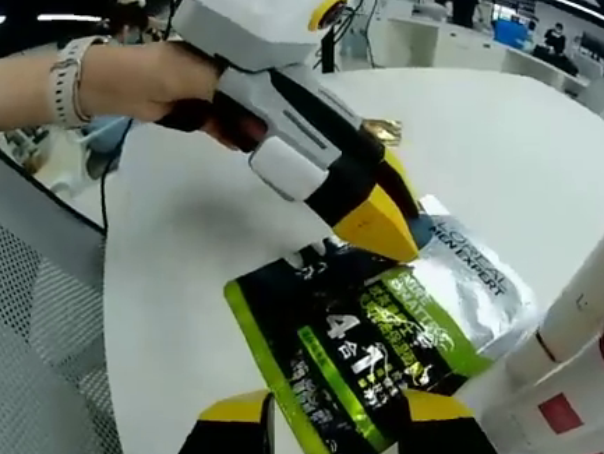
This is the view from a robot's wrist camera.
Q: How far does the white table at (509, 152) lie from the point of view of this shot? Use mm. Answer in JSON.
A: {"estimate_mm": 270}
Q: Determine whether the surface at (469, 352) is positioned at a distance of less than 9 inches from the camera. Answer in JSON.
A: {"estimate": true}
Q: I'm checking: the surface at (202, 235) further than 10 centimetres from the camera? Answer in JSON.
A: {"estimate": true}
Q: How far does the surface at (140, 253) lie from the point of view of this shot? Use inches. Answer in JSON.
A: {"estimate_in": 7.7}
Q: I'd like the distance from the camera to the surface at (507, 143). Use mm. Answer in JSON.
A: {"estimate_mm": 288}
